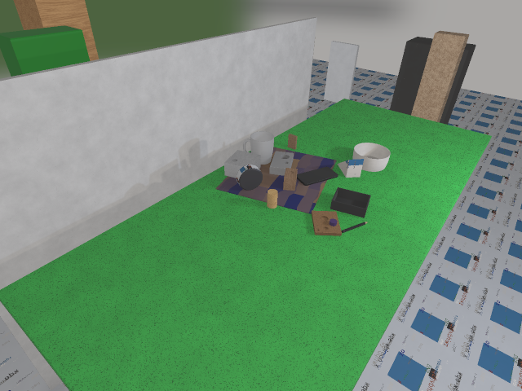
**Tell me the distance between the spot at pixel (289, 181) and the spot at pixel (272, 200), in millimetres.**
~120mm.

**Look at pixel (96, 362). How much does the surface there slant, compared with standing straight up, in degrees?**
~90 deg.

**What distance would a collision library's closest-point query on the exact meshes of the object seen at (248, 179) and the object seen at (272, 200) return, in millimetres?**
~85mm.

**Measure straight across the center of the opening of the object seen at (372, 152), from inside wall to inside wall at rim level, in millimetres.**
~132mm.

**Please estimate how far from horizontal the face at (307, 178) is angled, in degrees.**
~1 deg.

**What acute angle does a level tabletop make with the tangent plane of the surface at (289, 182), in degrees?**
~90 deg.

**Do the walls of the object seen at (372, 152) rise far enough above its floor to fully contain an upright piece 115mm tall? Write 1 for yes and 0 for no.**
0

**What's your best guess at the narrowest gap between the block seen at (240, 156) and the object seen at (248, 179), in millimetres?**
~23mm.

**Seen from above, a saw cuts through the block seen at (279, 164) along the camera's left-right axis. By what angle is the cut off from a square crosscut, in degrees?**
~11 deg.

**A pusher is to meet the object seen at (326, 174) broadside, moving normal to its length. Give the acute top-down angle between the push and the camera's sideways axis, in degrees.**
~62 deg.

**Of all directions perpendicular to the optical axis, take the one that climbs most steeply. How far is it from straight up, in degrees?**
~35 deg.

